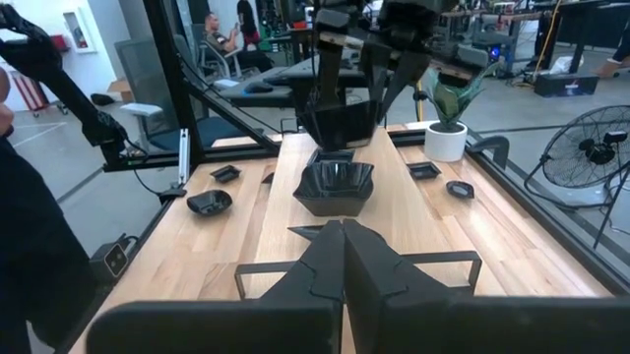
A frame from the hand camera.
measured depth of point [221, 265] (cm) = 54
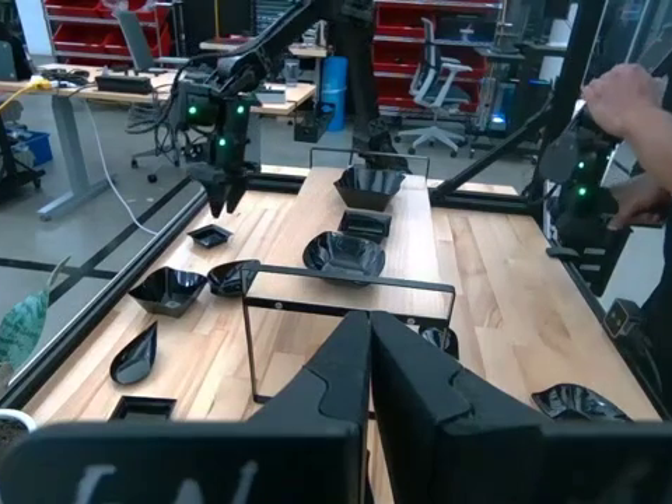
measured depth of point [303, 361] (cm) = 58
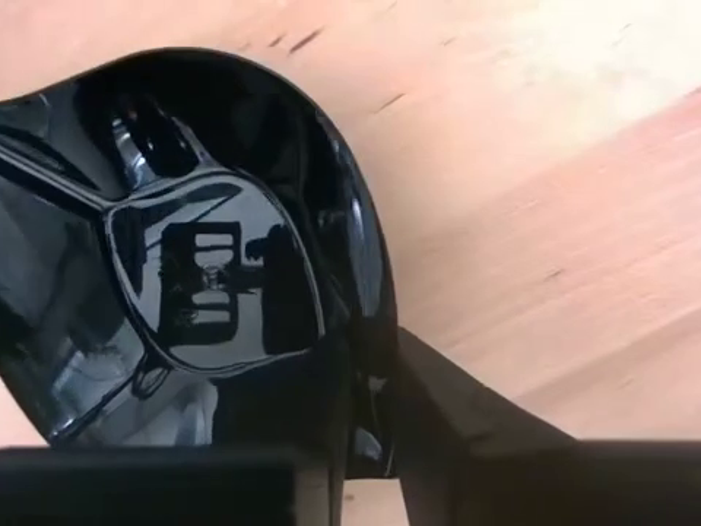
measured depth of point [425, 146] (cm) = 11
